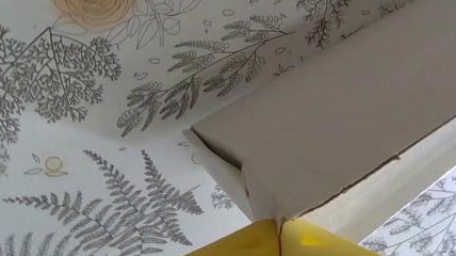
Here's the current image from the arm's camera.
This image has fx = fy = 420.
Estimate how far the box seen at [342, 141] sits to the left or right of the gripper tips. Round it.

0.02 m to the right

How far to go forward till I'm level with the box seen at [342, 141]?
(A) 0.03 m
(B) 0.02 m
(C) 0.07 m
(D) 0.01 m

(A)

